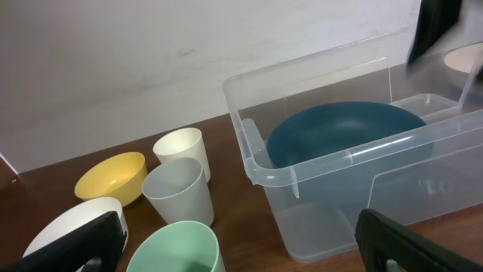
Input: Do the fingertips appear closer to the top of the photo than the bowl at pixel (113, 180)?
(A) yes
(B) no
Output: (B) no
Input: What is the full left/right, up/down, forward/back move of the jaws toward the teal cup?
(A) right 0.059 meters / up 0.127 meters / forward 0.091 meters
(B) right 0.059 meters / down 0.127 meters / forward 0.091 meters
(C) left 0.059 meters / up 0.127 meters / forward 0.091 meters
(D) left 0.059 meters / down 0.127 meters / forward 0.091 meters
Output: (D) left 0.059 meters / down 0.127 meters / forward 0.091 meters
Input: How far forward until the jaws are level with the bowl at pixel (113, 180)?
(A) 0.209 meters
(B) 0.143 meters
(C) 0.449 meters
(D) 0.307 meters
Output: (D) 0.307 meters
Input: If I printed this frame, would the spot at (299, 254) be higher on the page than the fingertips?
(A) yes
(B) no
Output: (B) no
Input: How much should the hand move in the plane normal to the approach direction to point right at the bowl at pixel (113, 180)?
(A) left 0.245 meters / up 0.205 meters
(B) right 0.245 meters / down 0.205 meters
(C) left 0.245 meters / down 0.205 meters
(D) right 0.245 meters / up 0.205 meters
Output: (C) left 0.245 meters / down 0.205 meters
